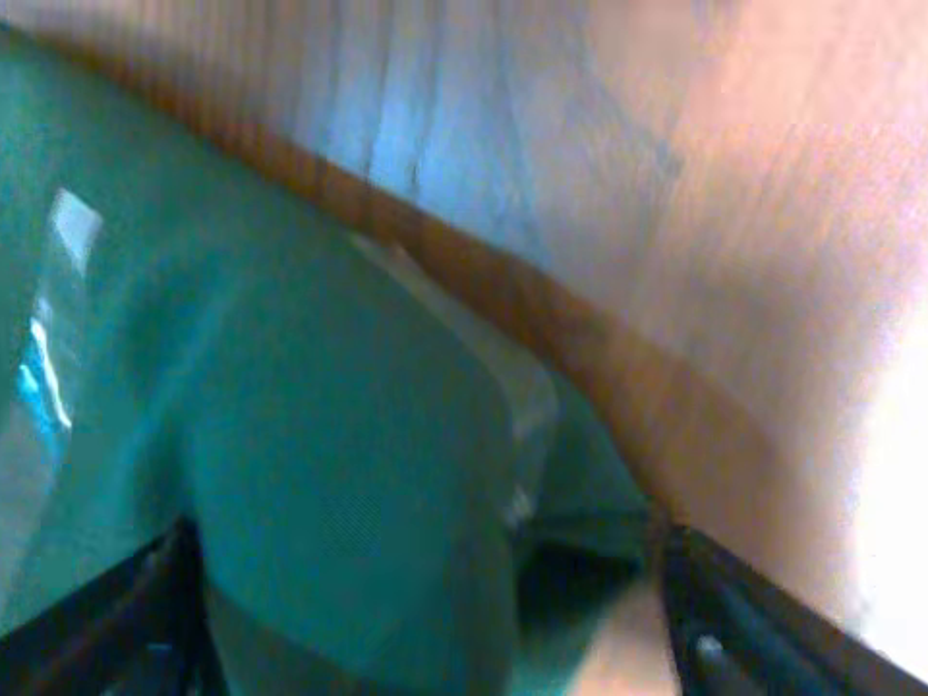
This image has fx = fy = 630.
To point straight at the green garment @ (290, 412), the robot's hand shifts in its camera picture up.
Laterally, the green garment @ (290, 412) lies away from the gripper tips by 1.8 cm to the left.
